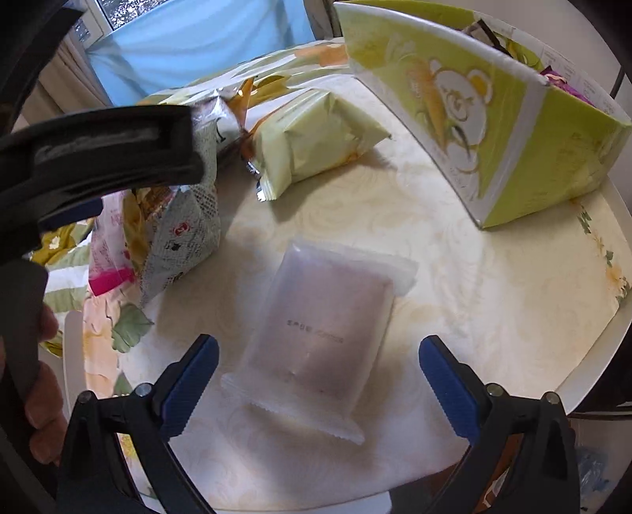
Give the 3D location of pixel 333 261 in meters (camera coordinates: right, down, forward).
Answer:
(0.012, -0.005, 0.158)

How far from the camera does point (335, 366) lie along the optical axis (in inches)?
5.02

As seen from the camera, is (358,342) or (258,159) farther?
(258,159)

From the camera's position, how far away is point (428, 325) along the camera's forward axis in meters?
0.132

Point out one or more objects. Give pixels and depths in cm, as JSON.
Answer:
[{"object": "frosted white packet", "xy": [320, 329], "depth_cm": 13.9}, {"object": "green snack box", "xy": [494, 118], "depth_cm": 7.9}, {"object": "round floral table", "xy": [513, 308], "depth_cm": 12.2}]

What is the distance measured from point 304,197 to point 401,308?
10.8 cm

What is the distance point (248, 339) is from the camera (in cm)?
14.3

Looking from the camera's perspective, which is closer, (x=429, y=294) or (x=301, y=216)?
(x=429, y=294)

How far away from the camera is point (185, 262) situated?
15.4cm

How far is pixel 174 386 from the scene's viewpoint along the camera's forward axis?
2.67 inches

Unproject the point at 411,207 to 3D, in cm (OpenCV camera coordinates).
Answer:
(7.1, -4.6, 16.5)

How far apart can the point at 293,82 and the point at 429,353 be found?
0.785 m

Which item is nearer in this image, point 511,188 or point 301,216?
point 511,188

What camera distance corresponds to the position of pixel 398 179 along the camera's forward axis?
0.178 metres

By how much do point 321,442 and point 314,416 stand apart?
0.018 meters

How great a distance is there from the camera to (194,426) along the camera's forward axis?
0.395 feet

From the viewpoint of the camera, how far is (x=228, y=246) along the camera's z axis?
6.82 inches

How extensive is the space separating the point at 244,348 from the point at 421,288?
0.381ft
